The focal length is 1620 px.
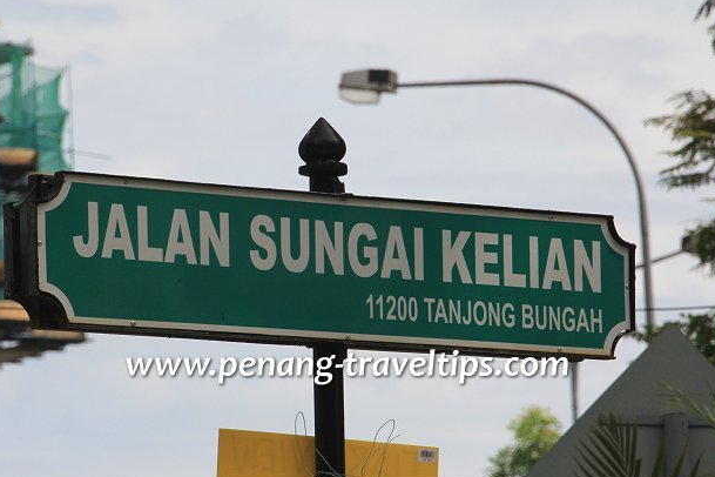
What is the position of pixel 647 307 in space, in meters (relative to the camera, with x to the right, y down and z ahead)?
(3.31, 0.79, 18.51)

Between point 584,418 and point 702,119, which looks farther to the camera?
point 702,119

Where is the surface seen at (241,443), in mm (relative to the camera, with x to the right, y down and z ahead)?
(-336, 592, 4674)

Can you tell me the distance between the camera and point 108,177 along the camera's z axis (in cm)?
458

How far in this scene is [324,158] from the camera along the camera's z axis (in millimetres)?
5021

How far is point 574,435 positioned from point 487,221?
1013 millimetres

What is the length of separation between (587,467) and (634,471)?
41 centimetres

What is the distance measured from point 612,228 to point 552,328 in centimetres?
40

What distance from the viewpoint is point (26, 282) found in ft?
14.5

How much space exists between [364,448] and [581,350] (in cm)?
74

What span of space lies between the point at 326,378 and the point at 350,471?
0.29m

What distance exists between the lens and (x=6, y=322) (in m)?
50.1

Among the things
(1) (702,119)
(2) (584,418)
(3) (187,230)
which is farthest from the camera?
(1) (702,119)

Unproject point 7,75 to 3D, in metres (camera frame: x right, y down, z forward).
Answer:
(-10.60, -4.93, 49.03)

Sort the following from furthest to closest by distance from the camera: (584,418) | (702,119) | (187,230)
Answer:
(702,119) → (584,418) → (187,230)

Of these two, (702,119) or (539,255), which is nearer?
(539,255)

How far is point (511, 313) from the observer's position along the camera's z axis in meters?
4.99

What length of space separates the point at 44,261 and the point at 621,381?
2337 millimetres

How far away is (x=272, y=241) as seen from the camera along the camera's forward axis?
4761 mm

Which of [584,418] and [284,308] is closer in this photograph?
[284,308]

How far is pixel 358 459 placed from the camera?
483cm

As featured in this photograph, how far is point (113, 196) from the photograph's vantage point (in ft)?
15.0

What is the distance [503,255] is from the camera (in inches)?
198
